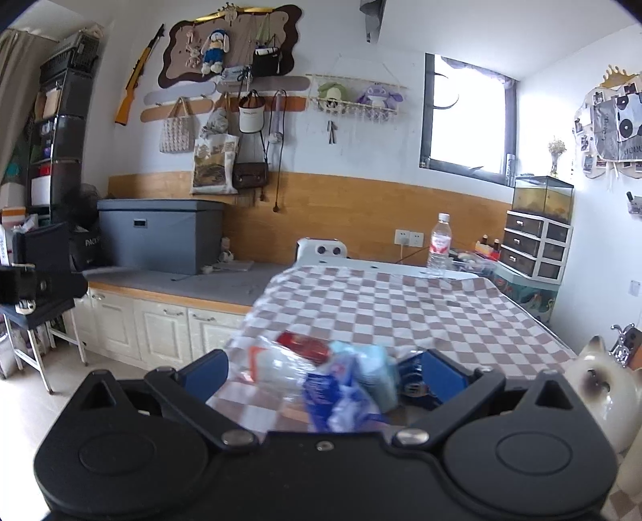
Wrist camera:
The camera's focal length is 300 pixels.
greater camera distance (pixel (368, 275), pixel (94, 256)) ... pixel (94, 256)
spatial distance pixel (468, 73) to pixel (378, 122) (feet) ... 2.5
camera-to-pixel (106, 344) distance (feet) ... 4.5
